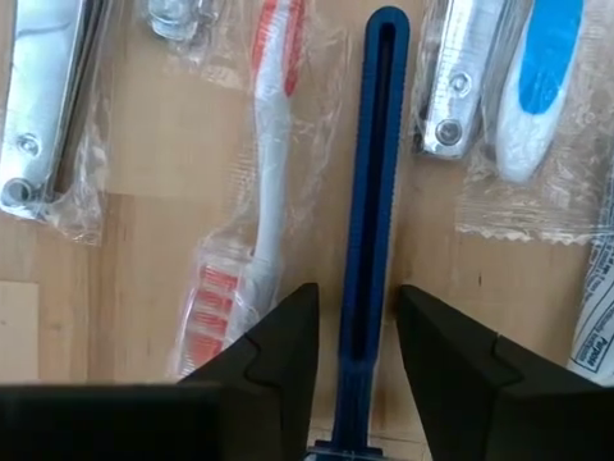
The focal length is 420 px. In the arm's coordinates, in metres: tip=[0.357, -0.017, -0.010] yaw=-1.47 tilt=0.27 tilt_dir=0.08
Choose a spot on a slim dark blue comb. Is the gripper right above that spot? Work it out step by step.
Slim dark blue comb: pixel (388, 26)
Where the gripper would land: (360, 306)
Gap right in the image ≈ 0.006 m
Gap up in the image ≈ 0.066 m
Image right, in the arm's axes = (cos(yaw), sin(yaw)) = (cos(-1.47), sin(-1.47)) = (0.101, -0.995)
Image up, in the arm's axes = (-sin(yaw), cos(yaw)) = (0.995, 0.101)
Move = gap right × image right + gap up × image up = 0.006 × (0.101, -0.995) + 0.066 × (0.995, 0.101) = (0.066, 0.001) m
Goal = tip + move = (0.357, -0.017) + (0.066, 0.001) = (0.423, -0.016) m
Distance to move = √(0.066² + 0.001²) = 0.066 m
Lined up (within 0.02 m)? 0.066 ≥ 0.02, so no
